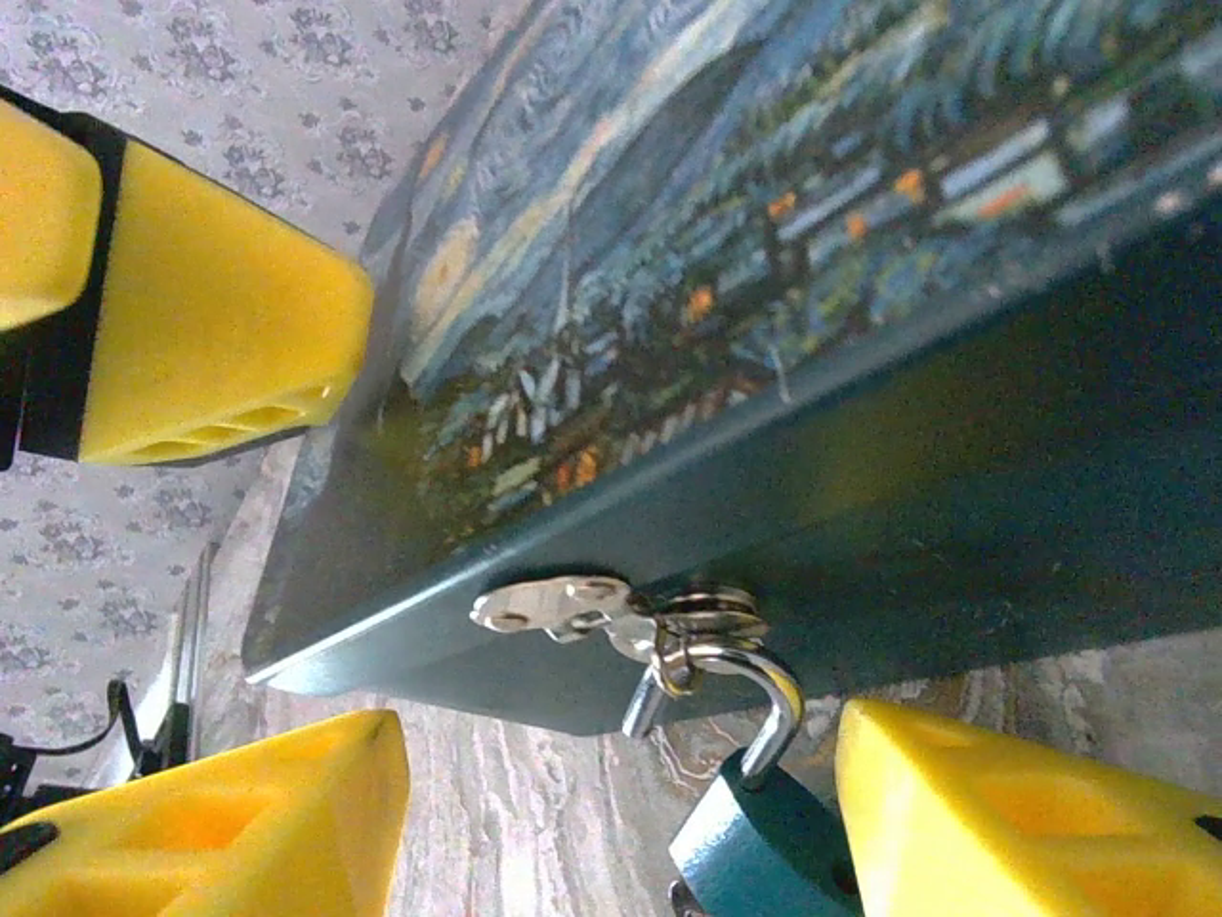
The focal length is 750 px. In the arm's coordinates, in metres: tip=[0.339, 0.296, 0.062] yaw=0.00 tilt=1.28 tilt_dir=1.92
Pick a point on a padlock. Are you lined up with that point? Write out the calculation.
Padlock: at (760, 849)
Where the gripper would land if lowered straight down: (737, 774)
Offset right in the image ≈ 0.002 m
Offset up in the image ≈ -0.010 m
Image right, in the arm's axes = (cos(yaw), sin(yaw)) = (cos(0.00), sin(0.00)) = (1.000, 0.000)
Image up, in the arm's axes = (-sin(yaw), cos(yaw)) = (0.000, 1.000)
Move = offset right × image right + offset up × image up = 0.002 × (1.000, 0.000) + (-0.010) × (0.000, 1.000) = (0.002, -0.010) m
Goal = tip + move = (0.339, 0.296) + (0.002, -0.010) = (0.341, 0.286) m
Length of the move = √(0.002² + (-0.010)²) = 0.010 m
Lined up (within 0.02 m)? 0.010 < 0.02, so yes
